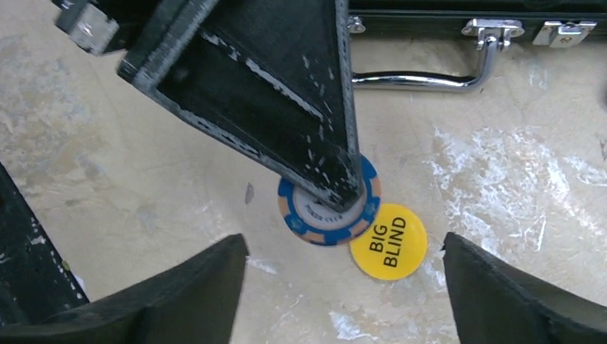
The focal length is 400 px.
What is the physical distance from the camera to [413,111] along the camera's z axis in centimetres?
26.9

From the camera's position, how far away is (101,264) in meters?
0.30

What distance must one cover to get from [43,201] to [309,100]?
278 millimetres

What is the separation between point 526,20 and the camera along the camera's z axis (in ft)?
0.74

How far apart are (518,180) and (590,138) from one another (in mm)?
54

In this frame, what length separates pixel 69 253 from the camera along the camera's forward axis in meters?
0.31

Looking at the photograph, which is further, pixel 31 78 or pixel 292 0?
pixel 31 78

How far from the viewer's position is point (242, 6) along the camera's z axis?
4.62 inches

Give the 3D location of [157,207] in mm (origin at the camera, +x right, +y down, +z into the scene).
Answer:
(-104, 26, 300)

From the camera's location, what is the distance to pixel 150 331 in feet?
0.27

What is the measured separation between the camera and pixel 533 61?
0.26 meters

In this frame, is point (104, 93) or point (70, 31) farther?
point (104, 93)

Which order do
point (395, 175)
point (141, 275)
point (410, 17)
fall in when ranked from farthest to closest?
1. point (141, 275)
2. point (395, 175)
3. point (410, 17)

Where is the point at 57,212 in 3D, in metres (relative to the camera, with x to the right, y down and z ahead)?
(-0.181, 0.031, 0.316)

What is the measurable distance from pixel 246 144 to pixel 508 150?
197 mm

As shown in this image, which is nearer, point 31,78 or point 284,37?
point 284,37

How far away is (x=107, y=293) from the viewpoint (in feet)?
0.98

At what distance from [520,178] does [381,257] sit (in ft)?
0.34

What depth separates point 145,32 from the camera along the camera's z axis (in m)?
0.11

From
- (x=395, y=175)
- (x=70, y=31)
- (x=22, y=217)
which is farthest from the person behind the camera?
(x=22, y=217)

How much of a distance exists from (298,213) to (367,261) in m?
0.12

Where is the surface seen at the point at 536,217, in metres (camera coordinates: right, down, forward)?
(0.150, 0.029, 0.243)

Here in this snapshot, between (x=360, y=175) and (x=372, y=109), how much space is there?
14.4cm
